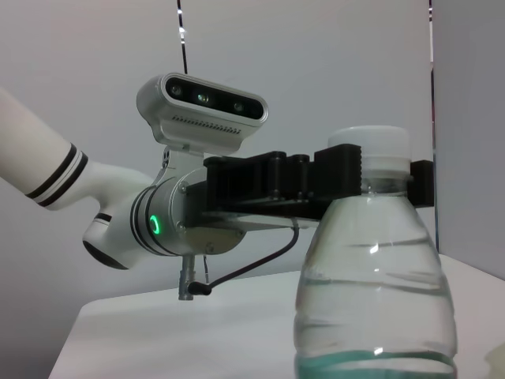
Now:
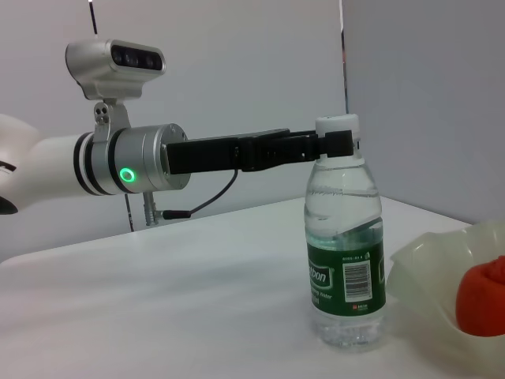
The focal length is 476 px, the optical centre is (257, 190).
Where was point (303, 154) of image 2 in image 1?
moved
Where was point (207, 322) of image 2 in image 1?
out of view
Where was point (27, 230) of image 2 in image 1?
[109, 275]
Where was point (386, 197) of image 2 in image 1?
[476, 269]
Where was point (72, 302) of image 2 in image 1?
[145, 361]
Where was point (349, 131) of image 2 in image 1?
moved
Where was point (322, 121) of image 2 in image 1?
moved
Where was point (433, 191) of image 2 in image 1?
out of view
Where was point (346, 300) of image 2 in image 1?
out of view
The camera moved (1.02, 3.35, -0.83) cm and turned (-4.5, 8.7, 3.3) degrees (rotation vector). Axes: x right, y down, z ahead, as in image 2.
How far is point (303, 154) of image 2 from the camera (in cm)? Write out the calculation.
Same point in image 1: it moved, so can't triangulate
Estimated depth ≈ 35.5 cm
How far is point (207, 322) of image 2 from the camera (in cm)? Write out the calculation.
Same point in image 1: out of view, so can't triangulate
Estimated depth ≈ 44.9 cm
